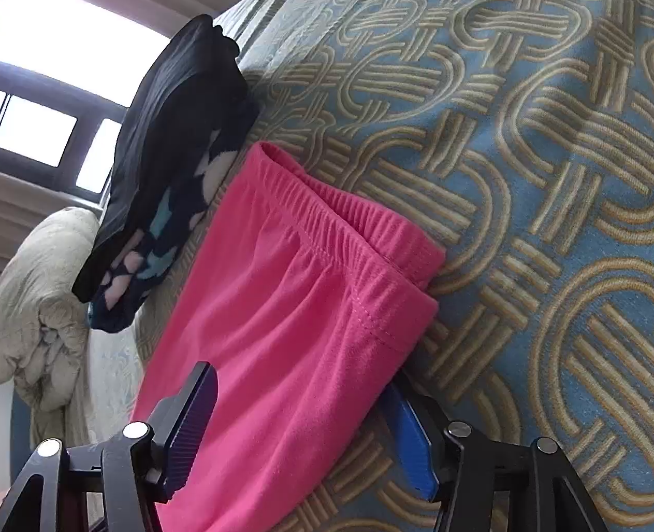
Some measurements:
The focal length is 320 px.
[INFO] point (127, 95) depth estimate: 1635 millimetres.
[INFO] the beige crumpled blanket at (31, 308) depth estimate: 568 millimetres.
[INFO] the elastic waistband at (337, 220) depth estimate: 125 millimetres.
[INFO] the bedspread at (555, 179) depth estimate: 88 millimetres.
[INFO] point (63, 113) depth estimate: 1423 millimetres.
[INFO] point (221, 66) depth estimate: 188 millimetres.
